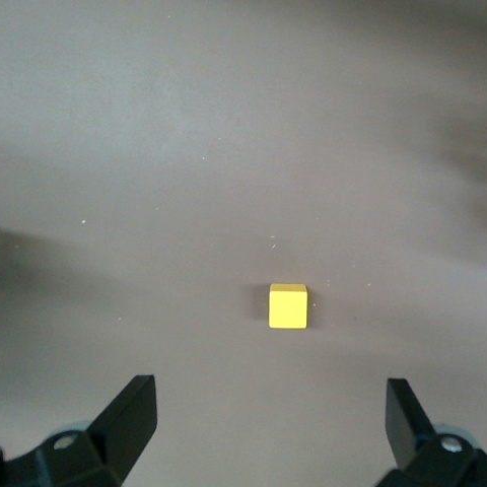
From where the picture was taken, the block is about 51.4 cm away.
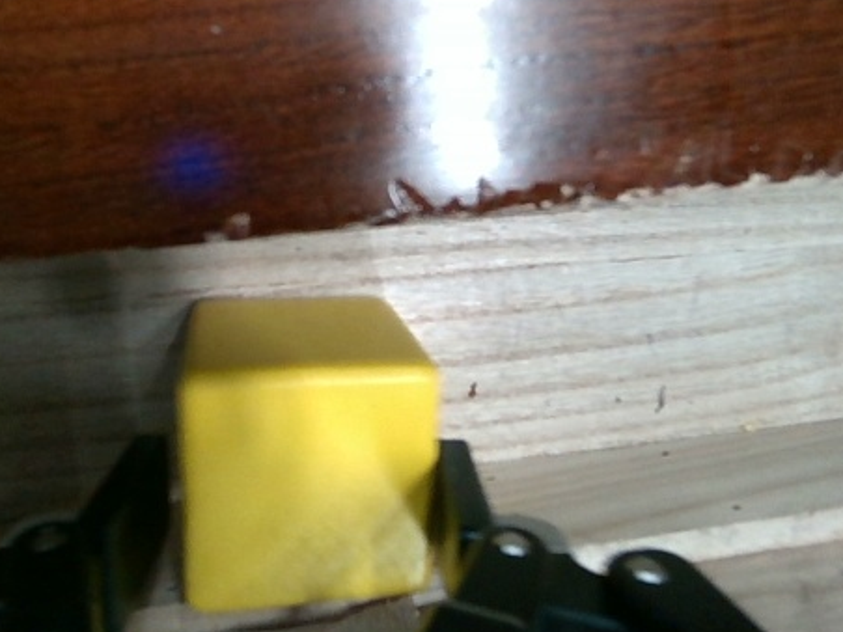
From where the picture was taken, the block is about 13.3 cm away.
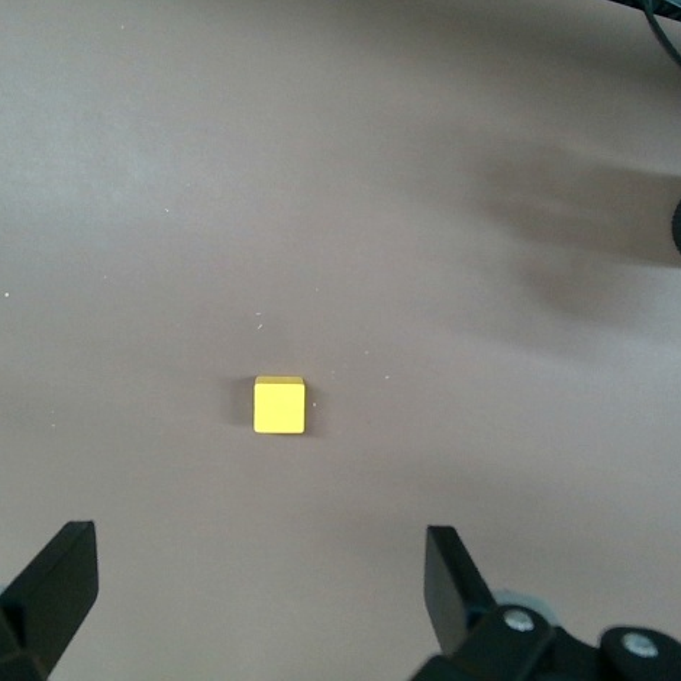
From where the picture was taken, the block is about 55.4 cm away.
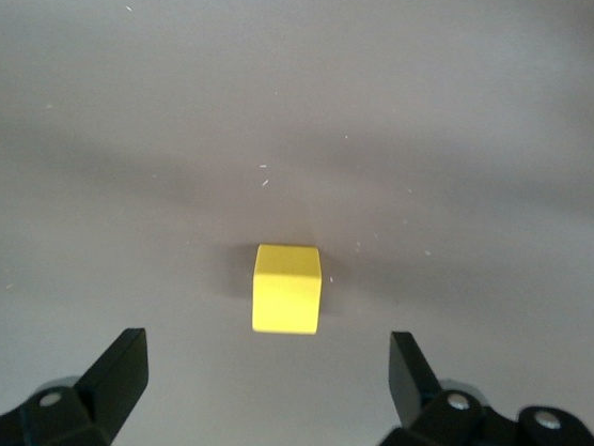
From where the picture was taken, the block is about 29.8 cm away.
